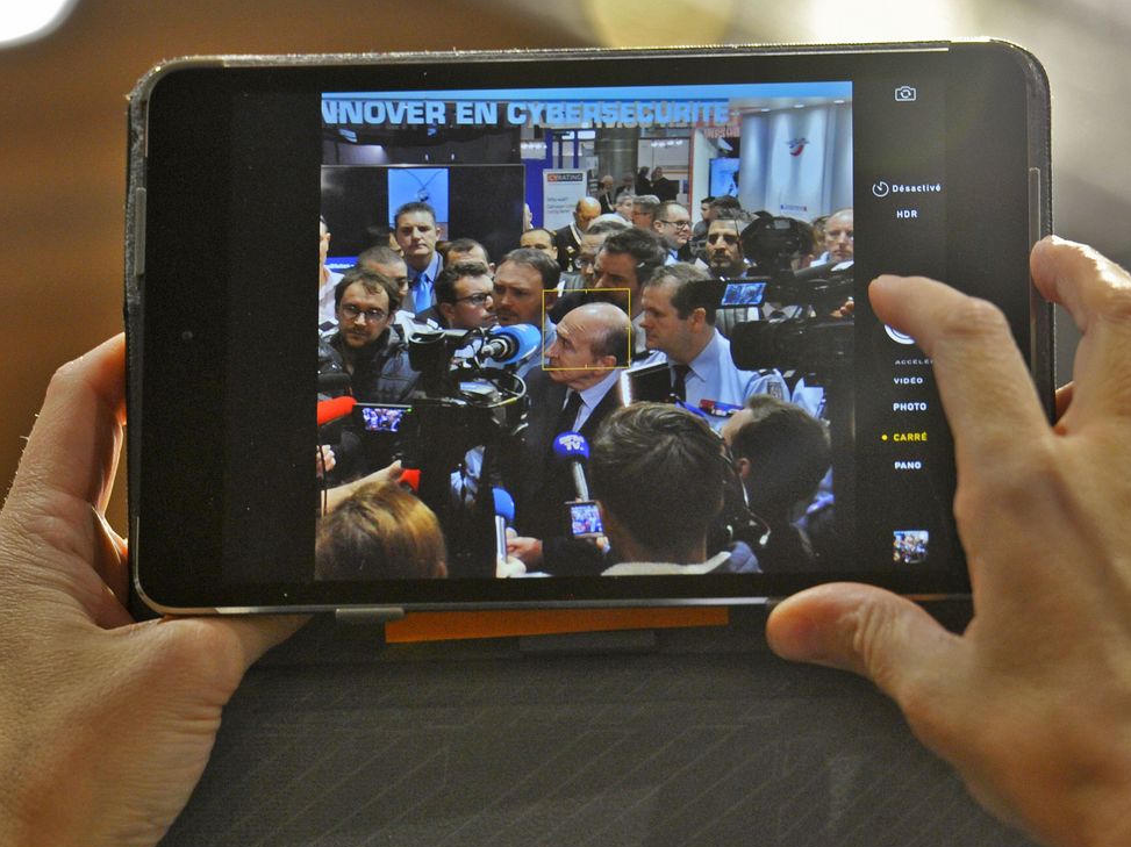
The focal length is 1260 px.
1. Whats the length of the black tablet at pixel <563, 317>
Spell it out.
eight inches
